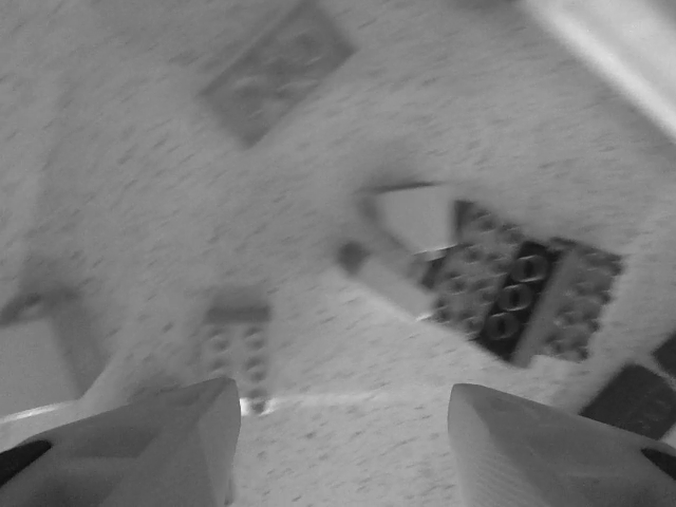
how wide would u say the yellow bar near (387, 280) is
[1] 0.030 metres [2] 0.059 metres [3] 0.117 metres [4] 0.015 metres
4

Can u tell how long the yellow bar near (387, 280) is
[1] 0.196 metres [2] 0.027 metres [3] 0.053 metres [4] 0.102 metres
3

